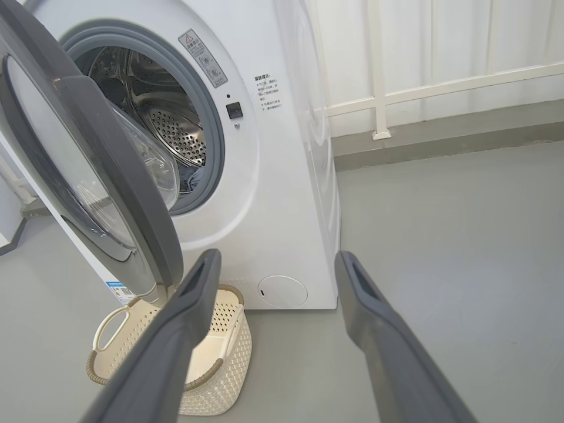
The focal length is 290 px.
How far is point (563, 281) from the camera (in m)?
0.522
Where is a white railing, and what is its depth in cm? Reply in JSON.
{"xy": [482, 80], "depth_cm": 96.9}
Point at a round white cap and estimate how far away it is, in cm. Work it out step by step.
Location: (282, 291)
Edges: (260, 292), (306, 292)
Size in the image = 306 - 260 = 46 px
Real size: about 9.6 cm
Depth = focal length * real size / size in the image = 290 * 9.6 / 46 = 60.5 cm
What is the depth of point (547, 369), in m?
0.412
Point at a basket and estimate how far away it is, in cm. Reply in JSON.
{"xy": [227, 352], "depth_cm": 44.6}
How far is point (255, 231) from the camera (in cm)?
52.2
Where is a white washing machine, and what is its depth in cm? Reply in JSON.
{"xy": [286, 194], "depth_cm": 46.6}
